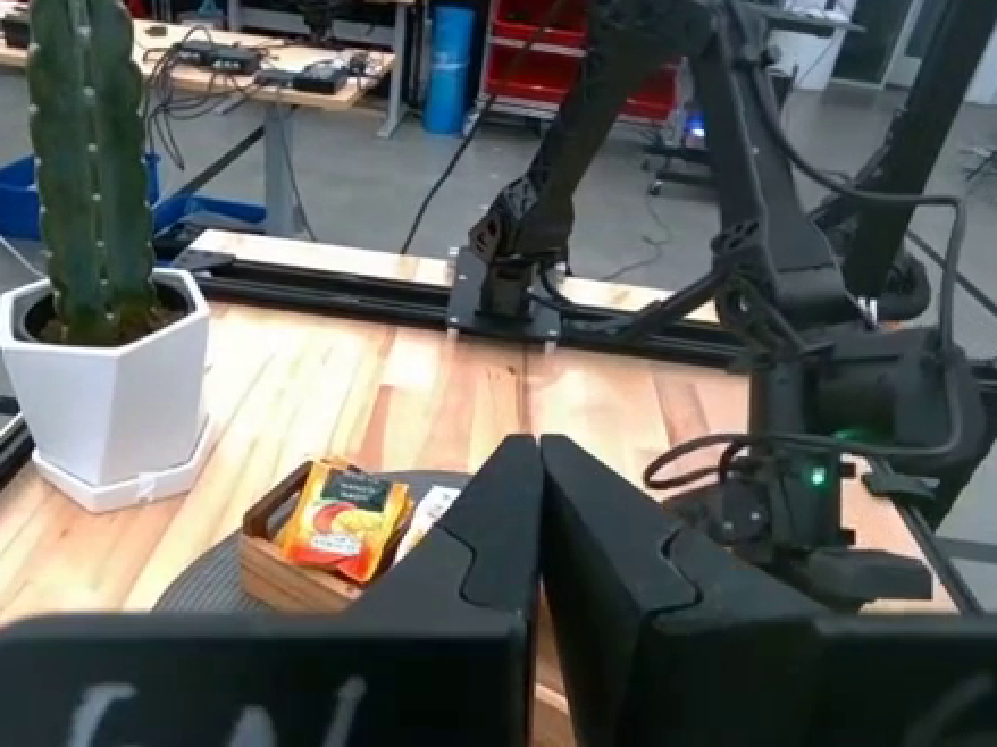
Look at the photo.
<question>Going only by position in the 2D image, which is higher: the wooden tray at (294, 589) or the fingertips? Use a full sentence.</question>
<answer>In the 2D image, the fingertips appear higher than the wooden tray at (294, 589).</answer>
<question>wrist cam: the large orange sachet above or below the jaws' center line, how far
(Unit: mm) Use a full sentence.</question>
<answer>In the eye-in-hand camera, the up/down gap between the gripper's aim and the large orange sachet is 206 mm down.</answer>
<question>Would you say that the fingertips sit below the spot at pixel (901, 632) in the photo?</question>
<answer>No.</answer>
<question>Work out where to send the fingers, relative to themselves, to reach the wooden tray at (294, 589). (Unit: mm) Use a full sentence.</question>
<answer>The fingertips will meet the wooden tray after a gripper-frame move of 123 mm to the left, 243 mm down and 280 mm forward.</answer>
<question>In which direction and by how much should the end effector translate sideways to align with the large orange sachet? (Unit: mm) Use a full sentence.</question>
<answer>The lateral offset of the large orange sachet from the gripper fingertips is 89 mm to the left.</answer>
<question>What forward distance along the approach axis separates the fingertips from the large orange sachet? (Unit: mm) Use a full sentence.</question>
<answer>Projected onto the approach axis, the distance from the fingertips to the large orange sachet comes to 319 mm.</answer>
